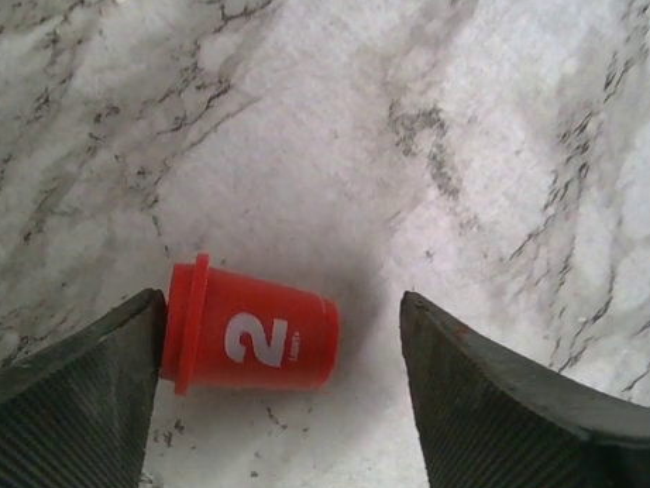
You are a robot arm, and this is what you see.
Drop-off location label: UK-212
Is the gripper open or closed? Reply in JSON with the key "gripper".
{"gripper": "open"}

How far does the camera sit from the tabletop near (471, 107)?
Around 0.168m.

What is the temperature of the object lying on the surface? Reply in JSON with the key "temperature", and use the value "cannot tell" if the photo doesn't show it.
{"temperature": "cannot tell"}

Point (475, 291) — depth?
About 0.165m from the camera.

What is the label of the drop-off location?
UK-212

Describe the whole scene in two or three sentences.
A small red cup-shaped item with a white number 2 on it lies on its side on a pale, marble-patterned surface with dark veins. Two dark, ridged gripper fingers reach in from the lower corners of the view, one on each side of the item.

